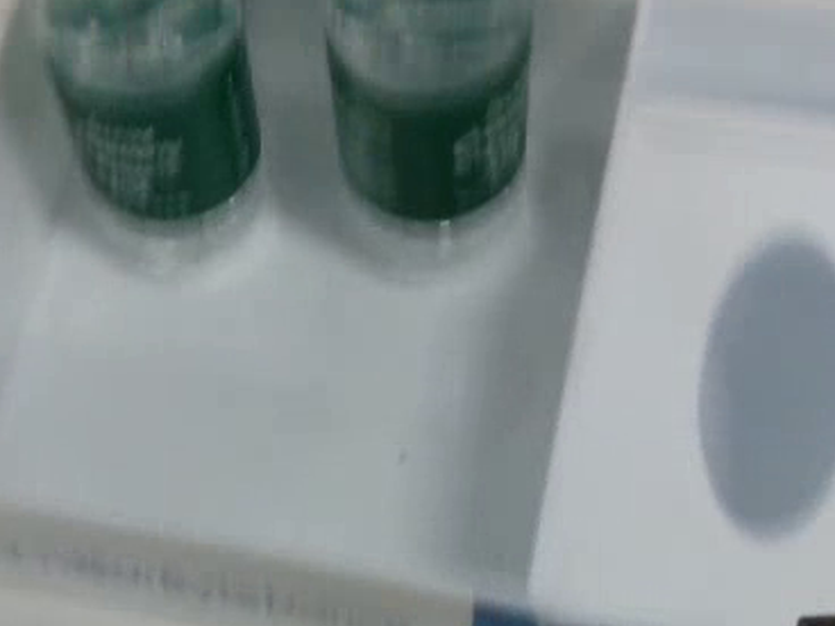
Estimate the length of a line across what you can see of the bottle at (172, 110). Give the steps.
Real size ≈ 5.6 cm
Edge pixels: (68, 125), (253, 100)
Size in pixels = √((253 − 68)² + (125 − 100)²) = 187 px
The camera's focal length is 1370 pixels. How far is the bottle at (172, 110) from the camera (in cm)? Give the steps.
Depth = focal length × real size ÷ size in pixels = 1370 × 5.6 ÷ 187 = 41.0 cm
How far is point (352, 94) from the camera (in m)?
0.398
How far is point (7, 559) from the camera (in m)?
0.422
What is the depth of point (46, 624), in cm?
44.5
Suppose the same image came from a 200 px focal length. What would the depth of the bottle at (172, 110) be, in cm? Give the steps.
Depth = focal length × real size ÷ size in pixels = 200 × 5.6 ÷ 187 = 6.0 cm
